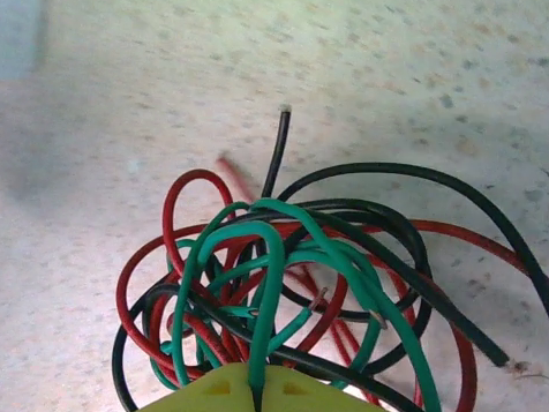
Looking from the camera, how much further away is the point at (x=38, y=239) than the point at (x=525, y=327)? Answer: Approximately 17.4 cm
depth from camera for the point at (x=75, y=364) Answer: Approximately 27.7 cm
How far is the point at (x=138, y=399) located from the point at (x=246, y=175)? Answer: Approximately 13.9 cm
